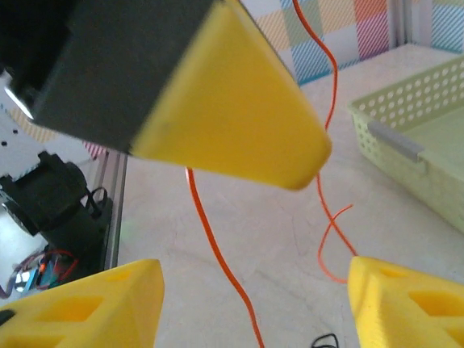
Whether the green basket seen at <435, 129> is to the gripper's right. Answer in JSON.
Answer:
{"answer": true}
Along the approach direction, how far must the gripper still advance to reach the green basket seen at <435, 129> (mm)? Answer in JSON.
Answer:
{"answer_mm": 352}
